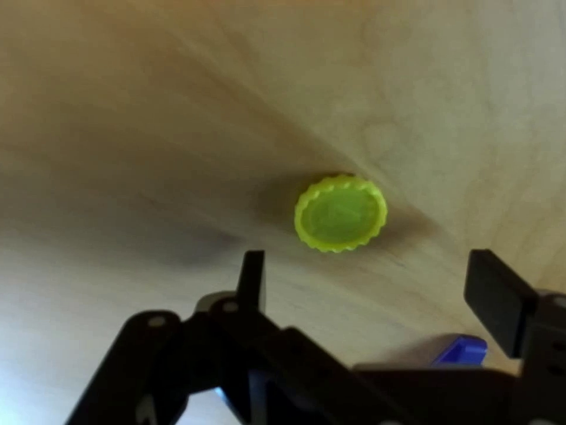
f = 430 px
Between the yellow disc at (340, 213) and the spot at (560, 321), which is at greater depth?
yellow disc at (340, 213)

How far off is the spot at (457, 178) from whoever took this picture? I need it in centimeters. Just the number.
14.8

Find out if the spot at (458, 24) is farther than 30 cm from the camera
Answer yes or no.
No.

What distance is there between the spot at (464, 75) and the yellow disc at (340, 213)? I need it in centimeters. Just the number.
5.7

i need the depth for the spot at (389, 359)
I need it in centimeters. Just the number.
23.0

